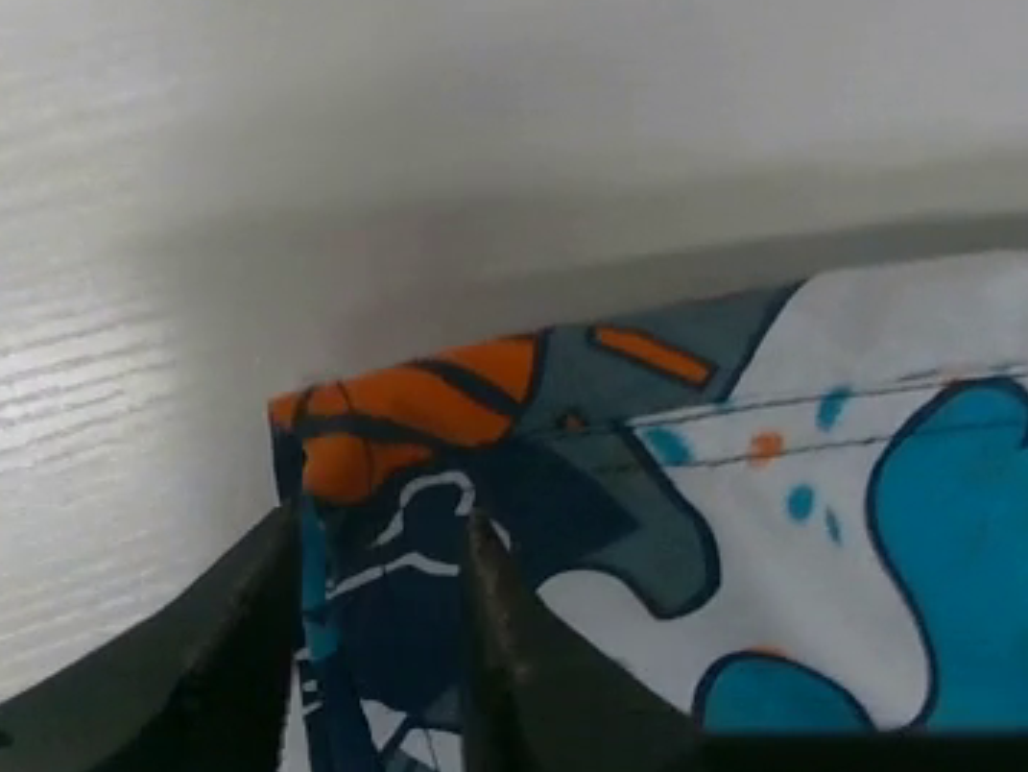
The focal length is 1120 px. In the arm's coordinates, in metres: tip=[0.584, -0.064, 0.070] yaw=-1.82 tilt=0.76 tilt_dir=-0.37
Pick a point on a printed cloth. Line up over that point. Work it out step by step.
Printed cloth: at (989, 491)
Where the gripper would land: (379, 487)
Offset right in the picture ≈ 0.096 m
Offset up in the picture ≈ -0.001 m
Picture right, in the arm's axes = (cos(yaw), sin(yaw)) = (cos(-1.82), sin(-1.82)) = (-0.247, -0.969)
Picture up, in the arm's axes = (-sin(yaw), cos(yaw)) = (0.969, -0.247)
Move = offset right · picture right + offset up · picture up = 0.096 · (-0.247, -0.969) + (-0.001) · (0.969, -0.247) = (-0.025, -0.093) m
Goal = tip + move = (0.584, -0.064) + (-0.025, -0.093) = (0.559, -0.157) m
Distance to move = √((-0.025)² + (-0.093)²) = 0.096 m
Lined up before the move (within 0.02 m)? 0.096 ≥ 0.02, so no
